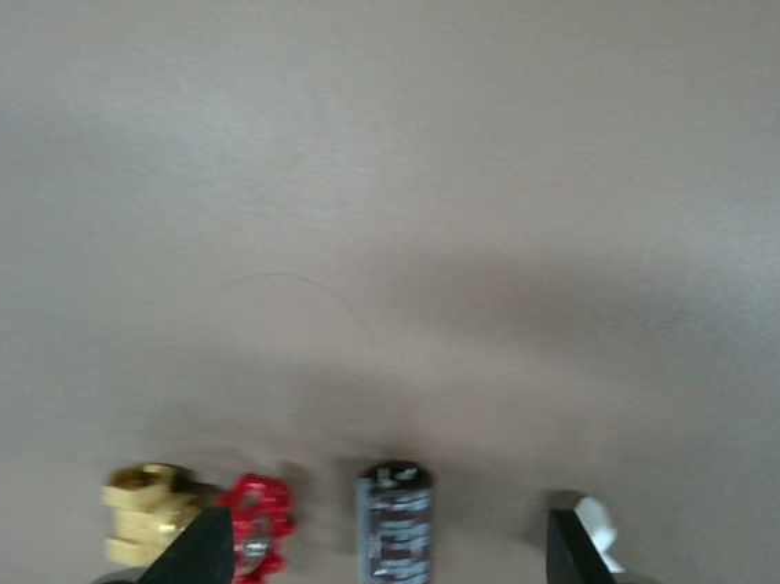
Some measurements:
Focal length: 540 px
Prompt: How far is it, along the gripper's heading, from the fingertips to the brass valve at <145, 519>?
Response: Close to 1.7 in.

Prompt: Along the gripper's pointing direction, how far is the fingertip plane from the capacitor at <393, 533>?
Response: About 1.4 in, forward only.

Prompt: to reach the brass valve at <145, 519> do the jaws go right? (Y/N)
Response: N

